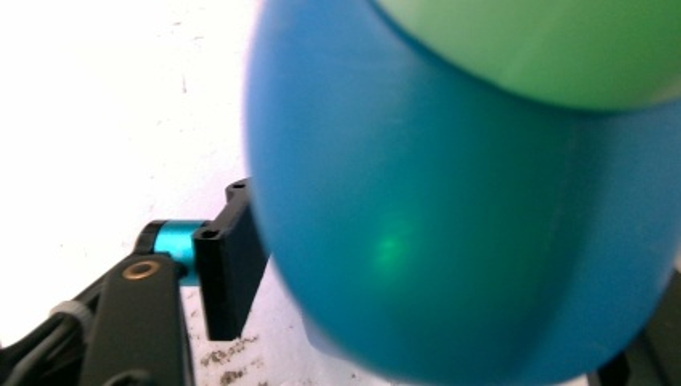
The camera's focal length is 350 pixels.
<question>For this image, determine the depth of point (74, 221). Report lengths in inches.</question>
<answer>7.3</answer>
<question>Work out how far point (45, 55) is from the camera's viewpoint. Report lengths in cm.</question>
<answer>22.4</answer>
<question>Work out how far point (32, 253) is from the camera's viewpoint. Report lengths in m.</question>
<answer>0.179</answer>
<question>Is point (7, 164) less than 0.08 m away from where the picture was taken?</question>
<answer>no</answer>
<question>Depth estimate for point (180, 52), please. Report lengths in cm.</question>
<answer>23.4</answer>
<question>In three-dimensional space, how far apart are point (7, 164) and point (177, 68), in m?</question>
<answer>0.109</answer>
